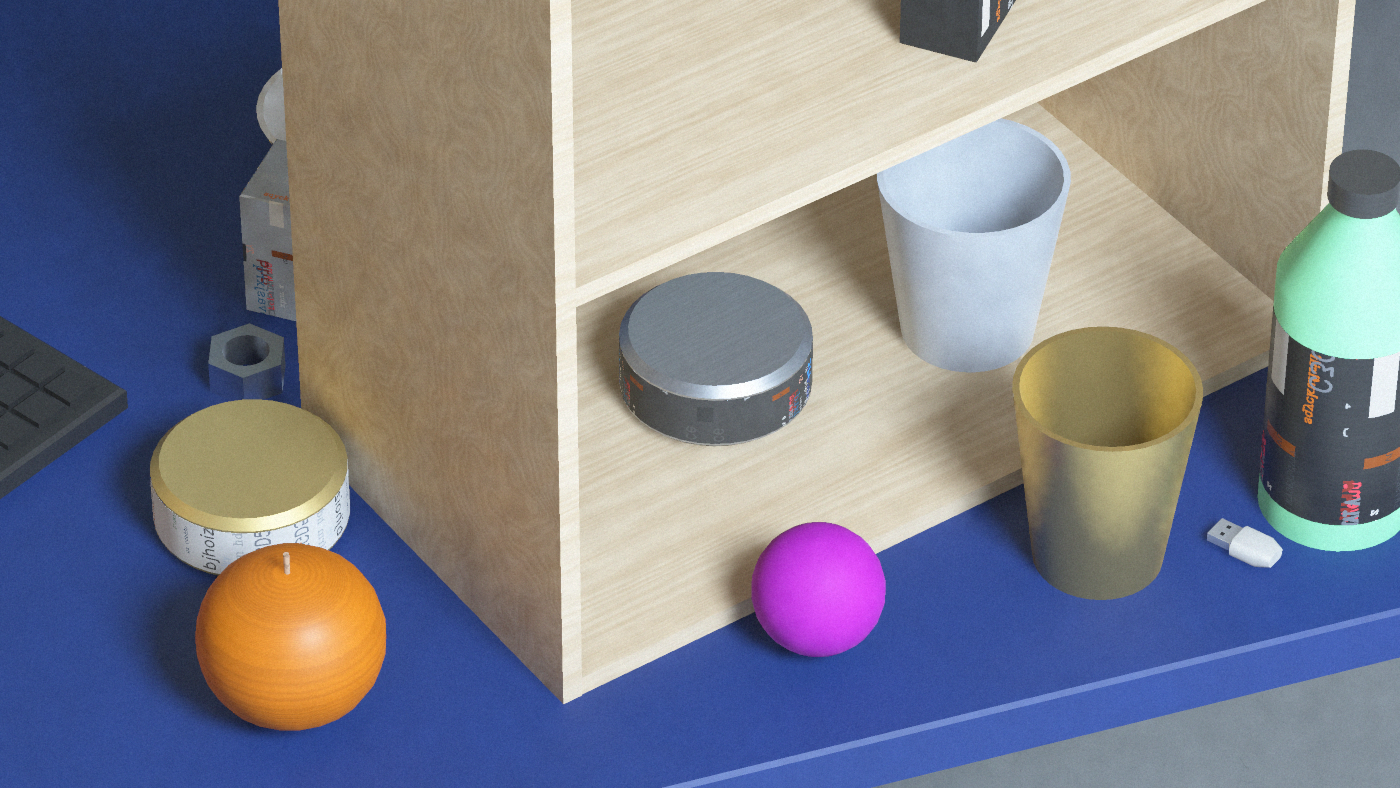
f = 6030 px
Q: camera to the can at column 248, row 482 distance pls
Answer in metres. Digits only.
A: 2.58
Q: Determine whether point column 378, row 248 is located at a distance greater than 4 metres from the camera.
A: no
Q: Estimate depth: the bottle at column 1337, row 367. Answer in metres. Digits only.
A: 2.53
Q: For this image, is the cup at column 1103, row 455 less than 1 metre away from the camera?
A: no
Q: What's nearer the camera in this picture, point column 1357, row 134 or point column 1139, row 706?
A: point column 1139, row 706
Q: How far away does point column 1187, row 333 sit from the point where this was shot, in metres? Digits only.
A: 2.69
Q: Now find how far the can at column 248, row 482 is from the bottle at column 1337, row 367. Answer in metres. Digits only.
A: 0.47
